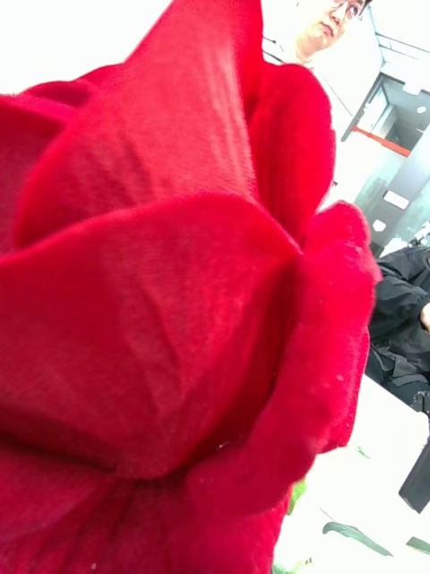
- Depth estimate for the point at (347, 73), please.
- 4.20 meters
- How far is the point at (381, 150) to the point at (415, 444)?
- 4.95 meters
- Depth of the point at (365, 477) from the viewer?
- 0.62 meters
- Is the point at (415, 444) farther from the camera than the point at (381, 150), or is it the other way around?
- the point at (381, 150)
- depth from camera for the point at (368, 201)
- 4.82 meters
